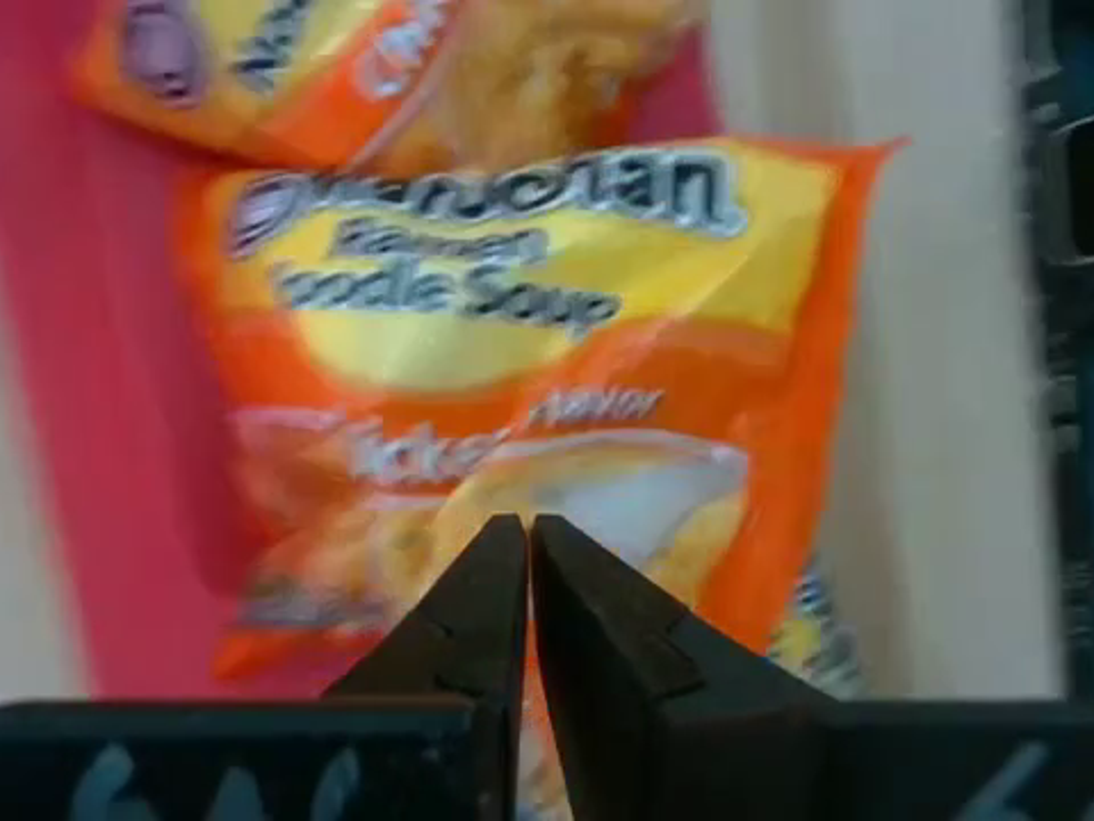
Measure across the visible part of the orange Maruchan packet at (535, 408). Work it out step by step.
True span ≈ 10.8 cm
Opposite edges: (230, 407), (834, 409)
Apparent span = √((834 − 230)² + (409 − 407)²) = 604 px
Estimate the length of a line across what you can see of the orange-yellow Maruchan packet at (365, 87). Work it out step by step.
True span ≈ 11.3 cm
Opposite edges: (78, 87), (637, 87)
Apparent span = 637 − 78 = 559 px
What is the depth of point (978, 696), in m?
0.242
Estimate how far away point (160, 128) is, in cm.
15.1
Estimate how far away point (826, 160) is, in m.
0.129
